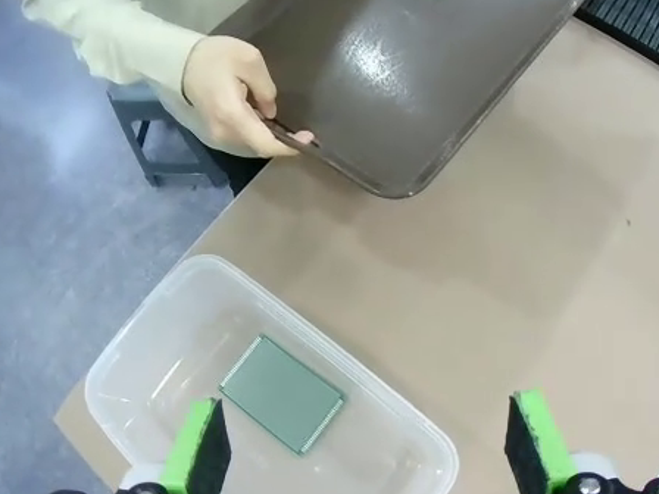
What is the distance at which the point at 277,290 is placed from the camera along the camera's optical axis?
0.597 metres

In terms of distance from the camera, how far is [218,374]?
568 millimetres

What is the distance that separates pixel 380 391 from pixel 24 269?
1.608m

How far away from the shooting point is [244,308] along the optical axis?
0.578 metres

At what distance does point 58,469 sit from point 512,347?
1.419m

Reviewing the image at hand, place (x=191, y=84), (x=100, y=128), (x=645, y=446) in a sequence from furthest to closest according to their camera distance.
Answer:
(x=100, y=128)
(x=645, y=446)
(x=191, y=84)

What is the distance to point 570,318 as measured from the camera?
54.4 cm

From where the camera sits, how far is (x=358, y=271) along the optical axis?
0.595 metres

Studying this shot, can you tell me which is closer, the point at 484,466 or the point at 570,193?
the point at 484,466

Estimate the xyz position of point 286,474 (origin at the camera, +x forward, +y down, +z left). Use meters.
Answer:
(0.520, 0.236, 0.048)

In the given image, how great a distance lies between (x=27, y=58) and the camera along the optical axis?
2.028 metres

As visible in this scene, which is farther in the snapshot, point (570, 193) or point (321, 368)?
point (570, 193)

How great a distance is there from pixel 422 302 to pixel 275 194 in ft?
0.721

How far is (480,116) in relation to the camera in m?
0.442

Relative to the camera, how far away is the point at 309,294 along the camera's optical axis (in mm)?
590

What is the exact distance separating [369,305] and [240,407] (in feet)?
0.593

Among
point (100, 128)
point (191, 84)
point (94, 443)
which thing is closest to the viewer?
point (191, 84)

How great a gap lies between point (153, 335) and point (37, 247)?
1.394 meters

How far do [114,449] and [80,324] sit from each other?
3.659 feet

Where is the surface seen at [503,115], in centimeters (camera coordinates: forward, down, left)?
(65.1, -17.2, -22.5)

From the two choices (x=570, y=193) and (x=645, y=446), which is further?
(x=570, y=193)

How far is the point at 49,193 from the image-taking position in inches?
68.19

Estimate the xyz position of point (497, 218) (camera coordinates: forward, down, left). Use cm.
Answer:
(59.8, -3.3, -19.6)
